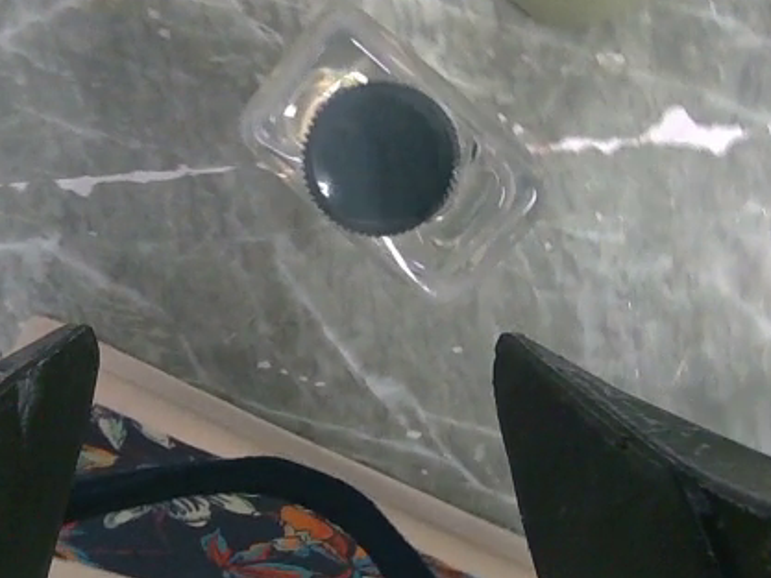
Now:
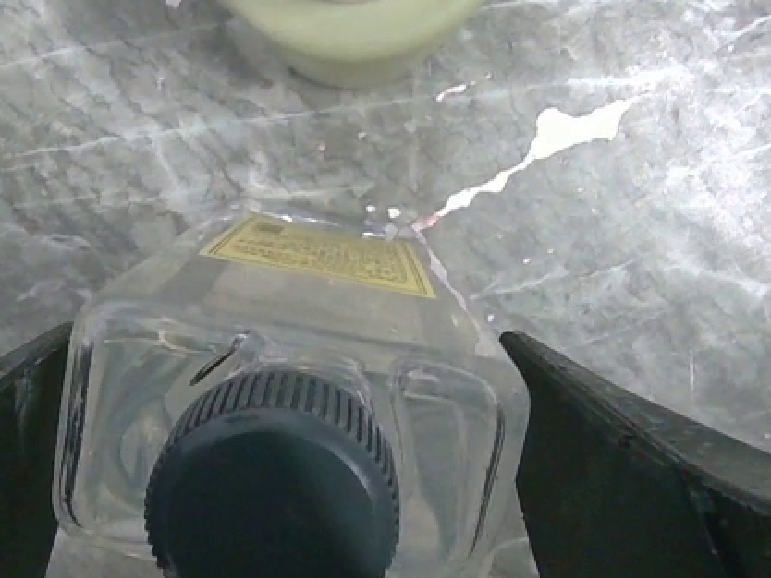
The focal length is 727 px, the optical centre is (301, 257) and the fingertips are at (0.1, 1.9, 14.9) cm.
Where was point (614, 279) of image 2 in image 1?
[659, 264]
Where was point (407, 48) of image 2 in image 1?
out of view
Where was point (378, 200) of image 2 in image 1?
[511, 113]
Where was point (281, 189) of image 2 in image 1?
[444, 71]
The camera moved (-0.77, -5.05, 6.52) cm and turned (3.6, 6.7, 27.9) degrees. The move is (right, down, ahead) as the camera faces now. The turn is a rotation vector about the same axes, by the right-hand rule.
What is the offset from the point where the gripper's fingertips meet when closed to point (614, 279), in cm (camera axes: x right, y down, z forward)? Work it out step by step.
Match in image 1: (659, 264)
Lens distortion: small
With the camera's turn undone = (659, 264) rotated by (-3.6, -6.7, -27.9) degrees = (535, 166)
Parallax in y = 166 - 279 = -113 px
Pixels from centre = 166 - 257 = -91 px
Depth = (focal length * move down - pixels from centre * move ahead) / parallax = (727 * (-5.05) - (-91) * 6.52) / (-113) = (-3671.35 - (-593.32)) / (-113) = -3078.03 / (-113) = 27.2 cm
Right of the camera = (x - centre x) * depth / focal length = (614 - 301) * 27.2 / 727 = 11.7 cm
Down from the camera = (y - centre y) * depth / focal length = (279 - 257) * 27.2 / 727 = 0.8 cm
Offset = (right, down, depth) - fingertips = (11.7, 0.8, 27.2) - (0.1, 1.9, 14.9) = (11.6, -1.1, 12.3) cm
Between the fingers? no
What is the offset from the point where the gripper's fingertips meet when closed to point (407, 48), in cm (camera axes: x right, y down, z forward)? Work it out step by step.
Match in image 1: out of view, so can't triangulate
Depth: about 14.4 cm
Right of the camera = (x - centre x) * depth / focal length = (407 - 301) * 14.4 / 727 = 2.1 cm
Down from the camera = (y - centre y) * depth / focal length = (48 - 257) * 14.4 / 727 = -4.1 cm
Offset = (right, down, depth) - fingertips = (2.1, -4.1, 14.4) - (0.1, 1.9, 14.9) = (2.0, -6.0, -0.5) cm
Between the fingers? no
